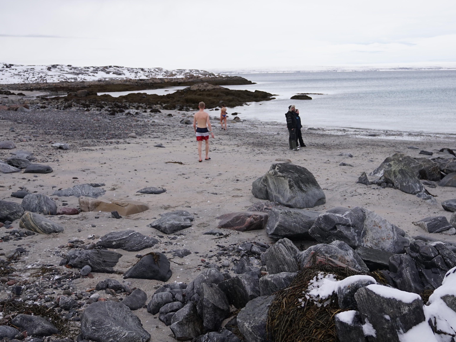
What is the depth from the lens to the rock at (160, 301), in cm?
332.8
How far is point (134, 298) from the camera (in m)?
3.271
